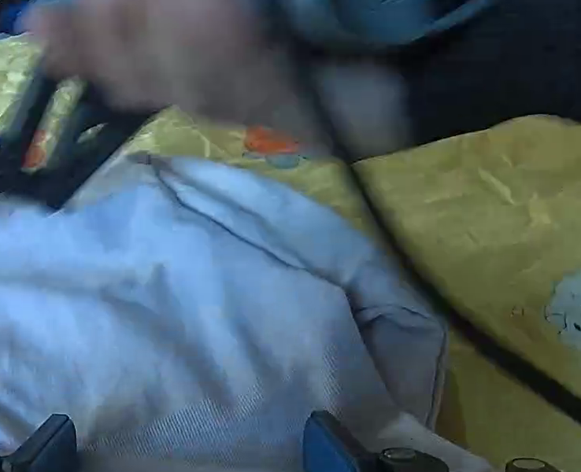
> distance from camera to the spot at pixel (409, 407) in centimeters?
Around 16.5 centimetres.
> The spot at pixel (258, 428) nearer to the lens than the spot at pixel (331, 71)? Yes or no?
No.
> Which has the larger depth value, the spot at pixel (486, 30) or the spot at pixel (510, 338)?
The spot at pixel (510, 338).
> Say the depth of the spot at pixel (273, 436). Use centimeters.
Around 15.1 centimetres.
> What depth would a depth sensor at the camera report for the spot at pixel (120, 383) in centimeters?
Around 16.2 centimetres.
